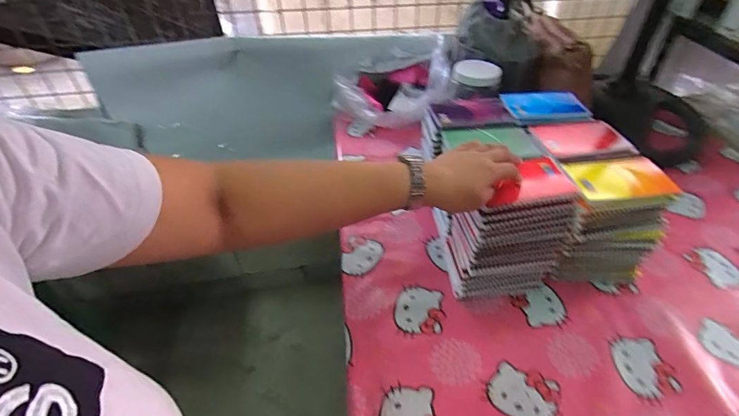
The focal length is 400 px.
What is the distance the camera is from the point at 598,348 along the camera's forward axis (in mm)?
522

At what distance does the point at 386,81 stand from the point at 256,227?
724 mm

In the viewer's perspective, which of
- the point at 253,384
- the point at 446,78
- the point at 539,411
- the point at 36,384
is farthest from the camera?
the point at 253,384

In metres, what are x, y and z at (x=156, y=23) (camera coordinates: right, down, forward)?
(-0.471, -0.411, 0.931)

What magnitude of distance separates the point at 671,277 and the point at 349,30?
855 mm

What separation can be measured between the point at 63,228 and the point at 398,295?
0.423 meters

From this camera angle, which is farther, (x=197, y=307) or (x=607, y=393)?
(x=197, y=307)

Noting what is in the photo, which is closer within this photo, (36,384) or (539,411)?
(36,384)

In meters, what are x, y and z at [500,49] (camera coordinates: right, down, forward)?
(0.282, -0.340, 0.836)

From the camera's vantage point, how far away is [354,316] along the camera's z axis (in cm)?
57.6

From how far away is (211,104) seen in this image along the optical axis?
3.335 ft

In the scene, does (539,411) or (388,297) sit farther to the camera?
(388,297)

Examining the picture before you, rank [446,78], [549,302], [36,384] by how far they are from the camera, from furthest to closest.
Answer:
[446,78]
[549,302]
[36,384]

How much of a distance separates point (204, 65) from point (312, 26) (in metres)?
0.275

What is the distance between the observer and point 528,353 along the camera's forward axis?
0.523 metres

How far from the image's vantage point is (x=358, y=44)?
99.6cm

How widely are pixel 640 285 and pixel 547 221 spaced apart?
0.748 ft

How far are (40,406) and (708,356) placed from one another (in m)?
0.689

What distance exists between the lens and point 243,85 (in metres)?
1.012

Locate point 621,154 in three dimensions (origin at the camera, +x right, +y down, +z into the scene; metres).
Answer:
(0.378, -0.080, 0.569)

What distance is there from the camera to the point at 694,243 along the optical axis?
25.10 inches

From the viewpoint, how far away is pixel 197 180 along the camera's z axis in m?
0.360

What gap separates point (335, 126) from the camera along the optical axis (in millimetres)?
994
